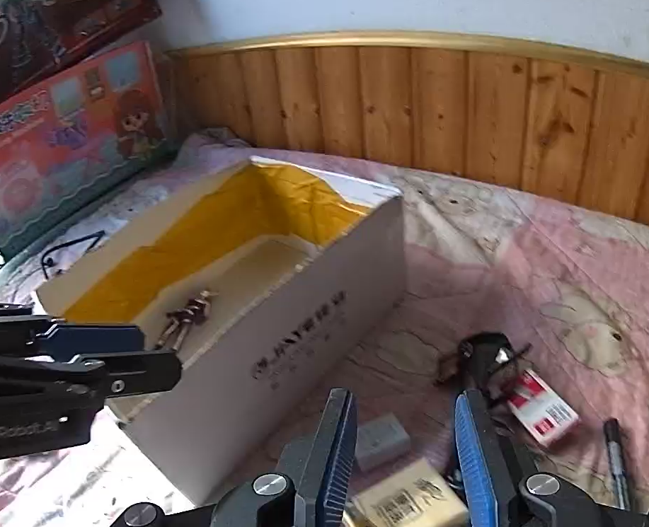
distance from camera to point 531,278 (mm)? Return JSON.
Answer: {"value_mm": 438}
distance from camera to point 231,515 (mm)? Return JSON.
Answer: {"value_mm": 68}
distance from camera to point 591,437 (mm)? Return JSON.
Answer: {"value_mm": 276}
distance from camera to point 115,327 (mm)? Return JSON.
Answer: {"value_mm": 200}
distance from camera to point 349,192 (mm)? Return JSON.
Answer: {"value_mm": 434}
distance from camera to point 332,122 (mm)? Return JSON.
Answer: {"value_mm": 745}
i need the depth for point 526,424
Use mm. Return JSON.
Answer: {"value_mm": 287}
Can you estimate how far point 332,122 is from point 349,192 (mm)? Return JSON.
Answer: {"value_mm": 359}
